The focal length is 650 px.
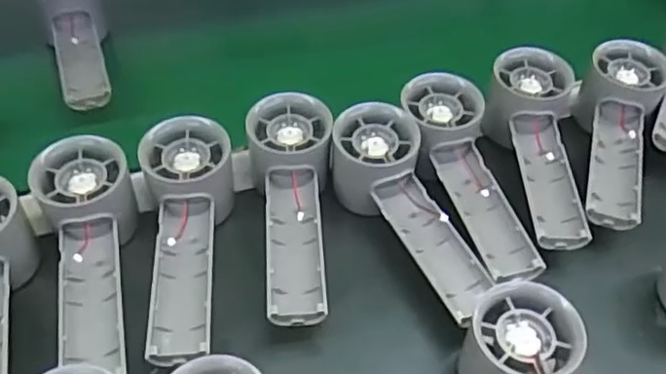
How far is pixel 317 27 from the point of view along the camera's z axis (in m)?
1.185

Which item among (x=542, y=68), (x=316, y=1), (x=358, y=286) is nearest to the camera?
(x=358, y=286)

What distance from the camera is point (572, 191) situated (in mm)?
430

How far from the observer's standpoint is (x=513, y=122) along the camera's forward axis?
1.532ft

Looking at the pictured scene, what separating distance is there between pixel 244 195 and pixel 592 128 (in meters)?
0.256

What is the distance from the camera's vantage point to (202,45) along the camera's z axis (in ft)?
3.575

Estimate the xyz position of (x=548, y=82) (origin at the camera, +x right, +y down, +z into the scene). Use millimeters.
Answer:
(157, -76, 475)

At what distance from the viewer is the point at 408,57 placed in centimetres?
124.8

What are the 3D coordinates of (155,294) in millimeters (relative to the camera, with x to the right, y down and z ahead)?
(-102, 62, 375)

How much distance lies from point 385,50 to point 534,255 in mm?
887

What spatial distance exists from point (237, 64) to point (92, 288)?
797 millimetres

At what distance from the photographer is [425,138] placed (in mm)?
443

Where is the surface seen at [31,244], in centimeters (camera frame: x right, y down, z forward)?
(-18.8, 3.6, 40.7)

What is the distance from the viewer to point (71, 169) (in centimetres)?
40.9

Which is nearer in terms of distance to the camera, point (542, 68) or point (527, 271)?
point (527, 271)

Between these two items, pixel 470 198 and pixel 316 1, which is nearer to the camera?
pixel 470 198

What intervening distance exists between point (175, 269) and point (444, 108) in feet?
0.689

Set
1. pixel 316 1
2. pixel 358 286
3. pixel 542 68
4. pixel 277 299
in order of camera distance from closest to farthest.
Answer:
pixel 277 299, pixel 358 286, pixel 542 68, pixel 316 1

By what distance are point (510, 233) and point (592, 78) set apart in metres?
0.162

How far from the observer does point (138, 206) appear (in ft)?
1.473

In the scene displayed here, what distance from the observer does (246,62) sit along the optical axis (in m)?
1.141

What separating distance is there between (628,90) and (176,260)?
337 mm
